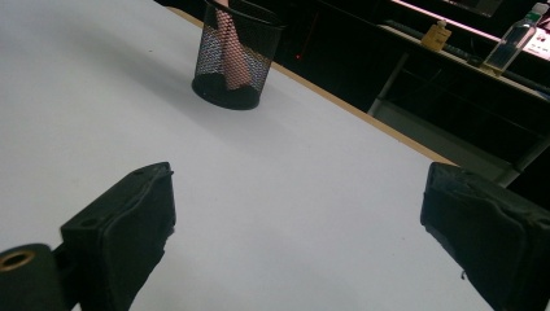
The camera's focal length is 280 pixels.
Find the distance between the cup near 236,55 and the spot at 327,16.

99.9 centimeters

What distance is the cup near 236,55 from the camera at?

28.5 centimeters

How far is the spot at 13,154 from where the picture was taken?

17.3 centimeters

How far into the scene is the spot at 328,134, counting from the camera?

35.1 centimeters

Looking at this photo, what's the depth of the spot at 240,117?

31.0 centimeters

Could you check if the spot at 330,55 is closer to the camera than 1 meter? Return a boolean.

false

